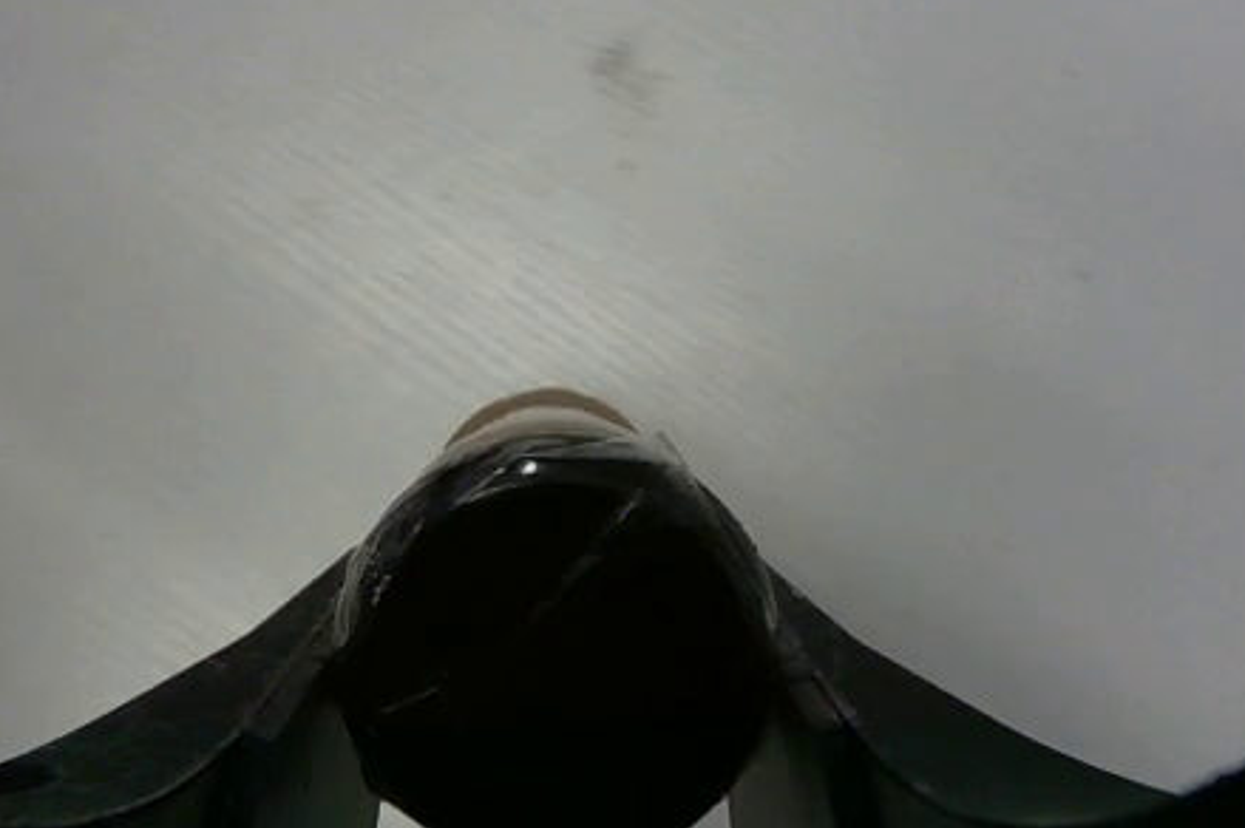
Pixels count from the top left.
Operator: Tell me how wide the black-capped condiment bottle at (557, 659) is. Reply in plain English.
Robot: Close to 0.040m.
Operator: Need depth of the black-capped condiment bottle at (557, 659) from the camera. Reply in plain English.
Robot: 0.099m from the camera.
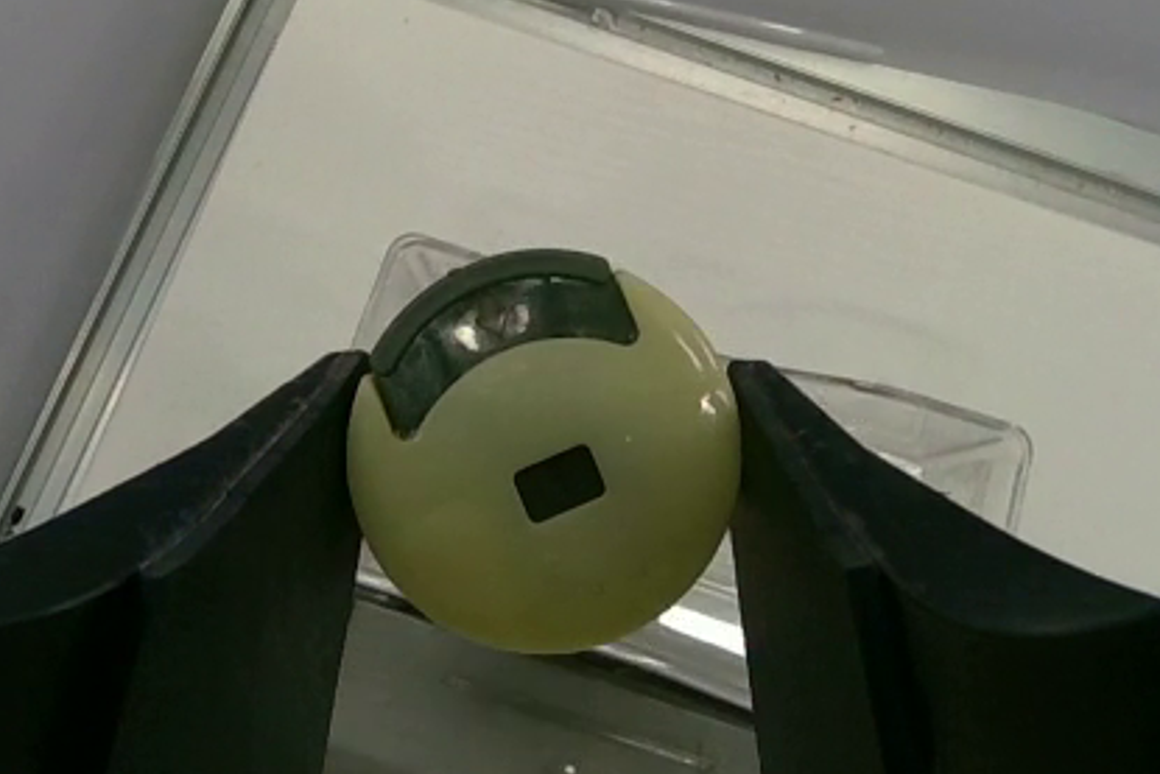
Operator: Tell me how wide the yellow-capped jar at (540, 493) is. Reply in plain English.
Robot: Close to 0.046m.
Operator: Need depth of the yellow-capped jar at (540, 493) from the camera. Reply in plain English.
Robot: 0.127m from the camera.
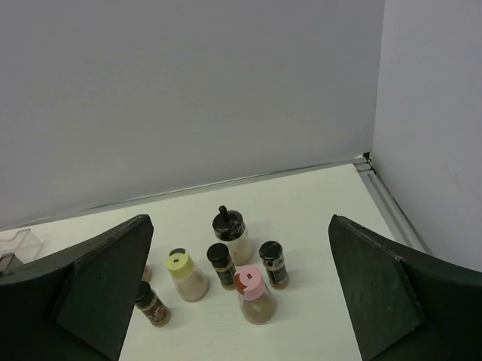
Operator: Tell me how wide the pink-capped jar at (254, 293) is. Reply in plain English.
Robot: Close to 0.051m.
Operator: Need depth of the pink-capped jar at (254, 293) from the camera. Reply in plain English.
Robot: 0.470m from the camera.
